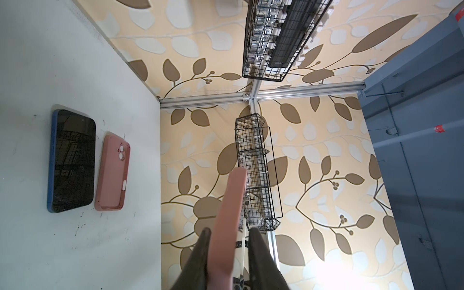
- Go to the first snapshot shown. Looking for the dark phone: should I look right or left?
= left
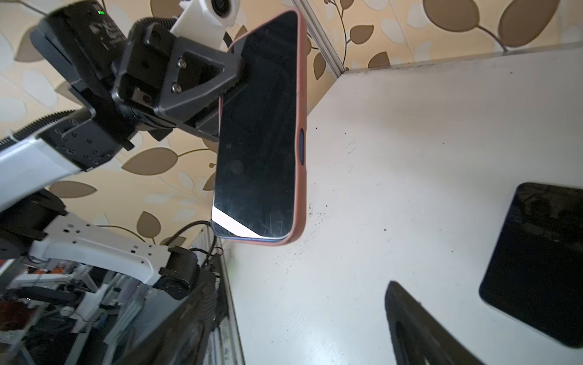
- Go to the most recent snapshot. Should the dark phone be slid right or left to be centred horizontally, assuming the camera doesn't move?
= left
